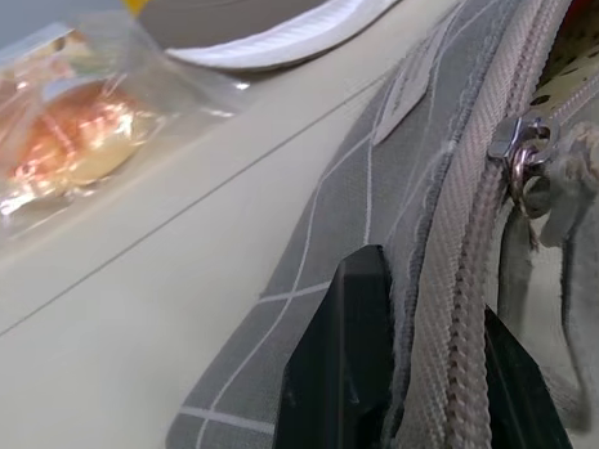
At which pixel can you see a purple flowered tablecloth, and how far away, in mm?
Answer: not in view
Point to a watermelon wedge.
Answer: not in view
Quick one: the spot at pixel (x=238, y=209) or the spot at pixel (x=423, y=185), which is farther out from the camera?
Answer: spot at pixel (x=238, y=209)
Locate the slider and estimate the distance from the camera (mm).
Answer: (x=514, y=151), 69 mm
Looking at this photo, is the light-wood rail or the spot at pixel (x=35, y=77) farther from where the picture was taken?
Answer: no light-wood rail in view
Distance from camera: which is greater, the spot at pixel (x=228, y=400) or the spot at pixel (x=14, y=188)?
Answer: spot at pixel (x=14, y=188)
